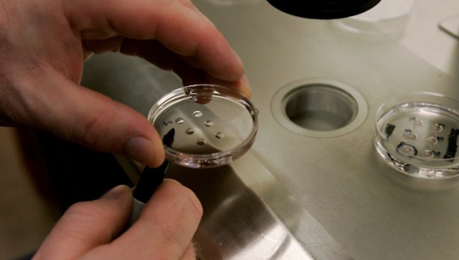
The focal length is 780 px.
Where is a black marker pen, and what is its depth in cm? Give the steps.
Position in the image: (150, 181)
Endpoints: (129, 225), (174, 130)
Size in pixels = sqrt((174 - 129)**2 + (225 - 130)**2) = 105 px
Actual size ~ 5.2 cm
Distance = focal length * actual size / size in pixels = 780 * 5.2 / 105 = 38.6 cm
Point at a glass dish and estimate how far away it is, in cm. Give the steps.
Position in the image: (205, 124)
Endpoints: (148, 117), (257, 129)
Size in pixels = sqrt((257 - 148)**2 + (129 - 117)**2) = 110 px
Actual size ~ 5.9 cm
Distance = focal length * actual size / size in pixels = 780 * 5.9 / 110 = 41.8 cm
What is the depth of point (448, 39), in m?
0.50
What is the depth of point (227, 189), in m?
0.41
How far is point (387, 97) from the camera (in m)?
0.47
